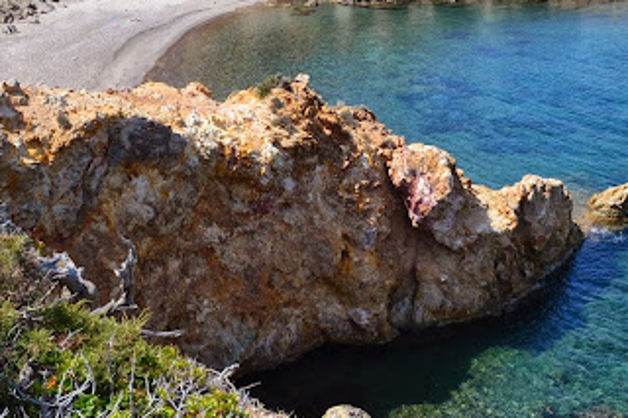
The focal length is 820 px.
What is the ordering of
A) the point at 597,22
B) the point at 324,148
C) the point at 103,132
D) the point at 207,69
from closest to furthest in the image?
the point at 103,132 → the point at 324,148 → the point at 207,69 → the point at 597,22

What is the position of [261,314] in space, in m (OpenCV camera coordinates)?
(-1.17, 2.36, 18.88)

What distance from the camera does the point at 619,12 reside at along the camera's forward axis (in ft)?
183

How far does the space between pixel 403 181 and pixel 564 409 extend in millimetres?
6196

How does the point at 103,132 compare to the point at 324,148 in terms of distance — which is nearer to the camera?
the point at 103,132

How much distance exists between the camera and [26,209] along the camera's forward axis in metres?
14.9

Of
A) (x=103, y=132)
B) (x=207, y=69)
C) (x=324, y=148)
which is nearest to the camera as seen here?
(x=103, y=132)

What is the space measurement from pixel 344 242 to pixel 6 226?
8.68 meters

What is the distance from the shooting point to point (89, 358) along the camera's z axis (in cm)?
855

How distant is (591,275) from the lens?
77.7 ft

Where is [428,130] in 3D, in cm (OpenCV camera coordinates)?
(473, -325, 3378)

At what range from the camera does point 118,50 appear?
142 feet

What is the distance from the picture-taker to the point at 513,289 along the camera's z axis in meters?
22.2

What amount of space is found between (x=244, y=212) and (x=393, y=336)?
531cm

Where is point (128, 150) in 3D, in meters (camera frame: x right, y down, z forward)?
(-3.62, -1.16, 16.04)

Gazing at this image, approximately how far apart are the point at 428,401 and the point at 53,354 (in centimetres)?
1161

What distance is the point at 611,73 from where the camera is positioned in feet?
137

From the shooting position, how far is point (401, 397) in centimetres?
1882

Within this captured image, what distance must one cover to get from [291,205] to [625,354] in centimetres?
891

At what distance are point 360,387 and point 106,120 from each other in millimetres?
8258

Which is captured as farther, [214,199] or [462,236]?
[462,236]

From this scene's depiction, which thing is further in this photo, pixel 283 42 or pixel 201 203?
pixel 283 42

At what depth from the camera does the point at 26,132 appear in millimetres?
15044
